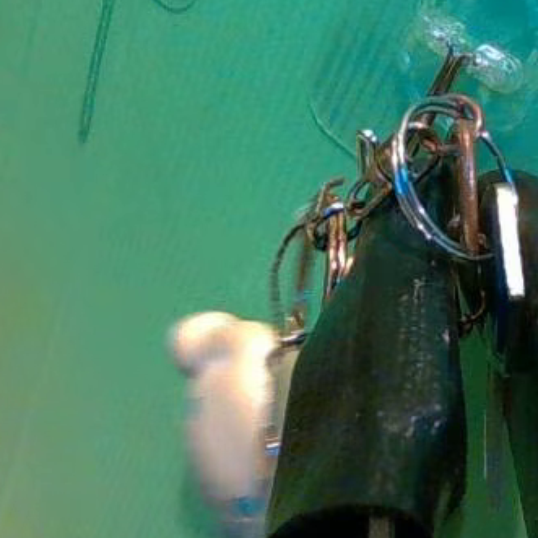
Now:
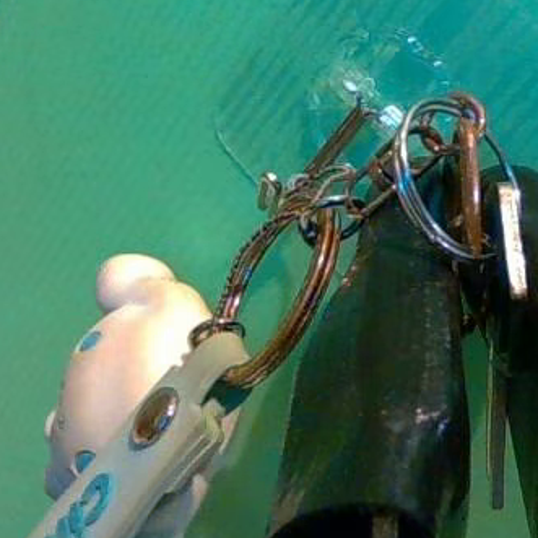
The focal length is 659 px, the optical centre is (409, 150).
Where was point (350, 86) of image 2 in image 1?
[438, 34]
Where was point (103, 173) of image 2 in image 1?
[217, 182]
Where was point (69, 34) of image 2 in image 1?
[168, 55]
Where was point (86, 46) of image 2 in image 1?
[185, 62]
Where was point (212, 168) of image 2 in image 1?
[316, 155]
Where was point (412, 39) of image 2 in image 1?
out of view
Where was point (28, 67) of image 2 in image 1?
[138, 95]
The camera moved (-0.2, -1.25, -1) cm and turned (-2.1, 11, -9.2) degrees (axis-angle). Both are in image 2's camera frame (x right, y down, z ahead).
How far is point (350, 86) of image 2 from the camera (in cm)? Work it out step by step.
Match in image 1: (438, 34)
Lens distortion: small
Without the rotation = (438, 34) rotated by (2.1, -11, 9.2) degrees = (332, 4)
Shift in y = 4 − 86 = -82 px
Pixels from centre = 4 − 150 = -146 px
Depth = (focal length × move down − pixels from centre × move ahead) / shift = (659 × (-1.25) − (-146) × (-1)) / (-82) = (-823.75 − 146) / (-82) = -969.75 / (-82) = 11.8 cm
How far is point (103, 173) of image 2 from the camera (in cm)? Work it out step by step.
Match in image 1: (217, 182)
Lens distortion: small
Without the rotation = (217, 182) rotated by (2.1, -11, 9.2) degrees = (69, 115)
Shift in y = 115 − 173 = -58 px
Pixels from centre = 115 − 150 = -35 px
Depth = (focal length × move down − pixels from centre × move ahead) / shift = (659 × (-1.25) − (-35) × (-1)) / (-58) = (-823.75 − 35) / (-58) = -858.75 / (-58) = 14.8 cm
